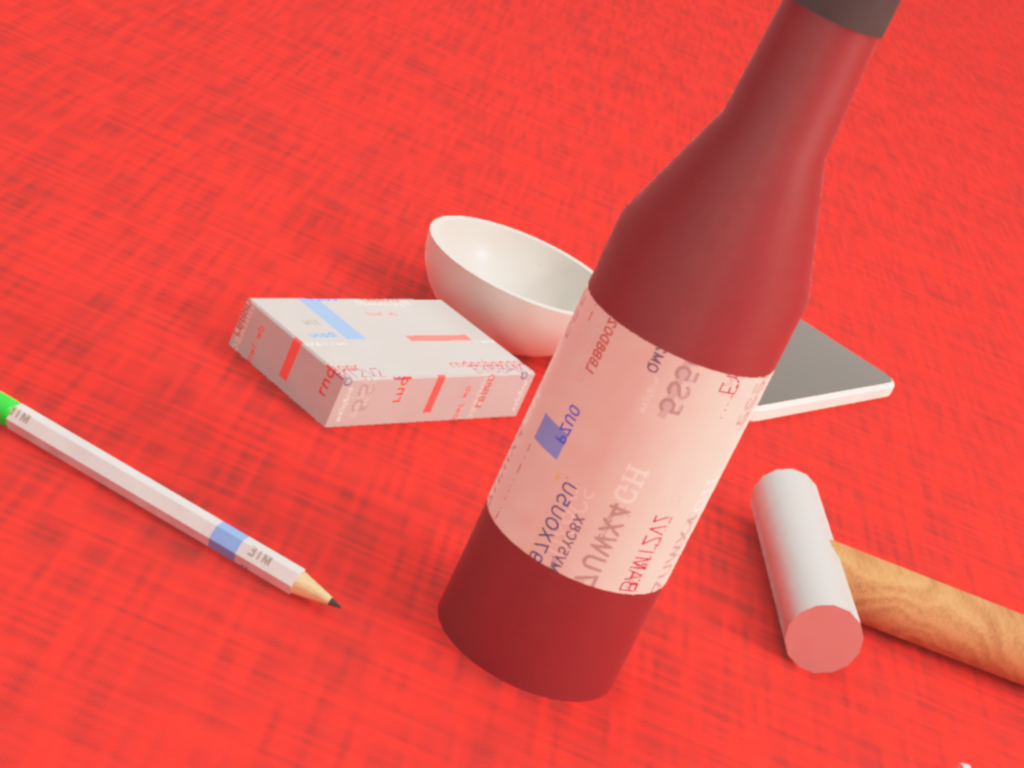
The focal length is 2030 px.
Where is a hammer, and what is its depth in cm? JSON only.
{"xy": [874, 586], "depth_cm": 73.5}
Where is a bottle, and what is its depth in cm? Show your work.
Pixel: (660, 370)
Endpoints: (586, 286), (772, 374)
Span in the image = sqrt((772 - 586)**2 + (374 - 286)**2) = 206 px
True span ~ 5.9 cm
Distance = focal length * true span / span in the image = 2030 * 5.9 / 206 = 58.1 cm
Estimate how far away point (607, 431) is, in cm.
57.5
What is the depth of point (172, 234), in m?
0.82
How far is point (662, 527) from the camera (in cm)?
58.8
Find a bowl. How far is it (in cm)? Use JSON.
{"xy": [511, 271], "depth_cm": 89.6}
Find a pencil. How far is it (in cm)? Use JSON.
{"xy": [160, 501], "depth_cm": 60.3}
